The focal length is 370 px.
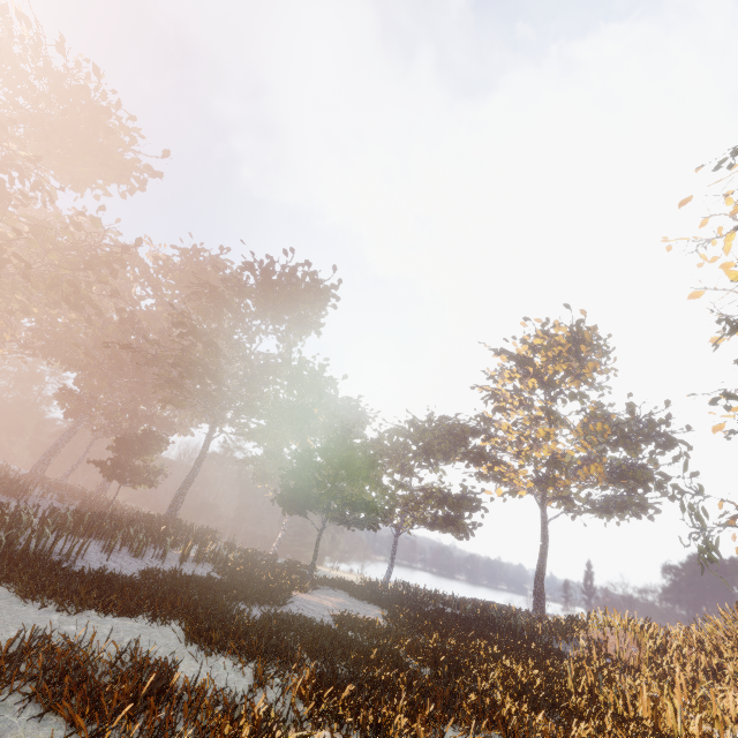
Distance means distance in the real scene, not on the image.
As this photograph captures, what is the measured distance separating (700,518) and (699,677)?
7.92 meters

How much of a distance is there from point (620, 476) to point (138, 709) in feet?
141

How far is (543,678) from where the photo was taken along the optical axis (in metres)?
11.7

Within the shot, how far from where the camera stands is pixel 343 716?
240 inches

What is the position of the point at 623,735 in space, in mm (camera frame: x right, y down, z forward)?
(5954, 8573, 8641)

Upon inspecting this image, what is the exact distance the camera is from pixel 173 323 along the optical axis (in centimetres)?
2661

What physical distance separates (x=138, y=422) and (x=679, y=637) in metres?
54.1

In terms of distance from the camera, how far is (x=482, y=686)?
32.4ft

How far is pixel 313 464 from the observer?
861 inches

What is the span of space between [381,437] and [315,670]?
34701 mm

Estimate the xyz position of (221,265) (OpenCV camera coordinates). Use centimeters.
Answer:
(-2087, -1465, 5238)

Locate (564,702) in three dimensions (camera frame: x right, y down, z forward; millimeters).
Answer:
(5123, 8750, 9672)

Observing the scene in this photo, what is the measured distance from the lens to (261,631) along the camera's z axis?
9.41 metres

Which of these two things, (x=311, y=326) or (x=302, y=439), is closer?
(x=311, y=326)

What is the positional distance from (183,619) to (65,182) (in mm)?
48111

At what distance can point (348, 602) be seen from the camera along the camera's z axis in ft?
61.5

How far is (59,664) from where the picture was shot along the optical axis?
209 inches

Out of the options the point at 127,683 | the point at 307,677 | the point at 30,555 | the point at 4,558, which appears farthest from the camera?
the point at 30,555

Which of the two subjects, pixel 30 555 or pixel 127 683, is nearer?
pixel 127 683

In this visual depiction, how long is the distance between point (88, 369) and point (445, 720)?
172ft

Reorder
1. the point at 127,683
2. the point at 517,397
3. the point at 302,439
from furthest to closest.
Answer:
the point at 517,397
the point at 302,439
the point at 127,683

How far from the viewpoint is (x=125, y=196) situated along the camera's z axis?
136 feet
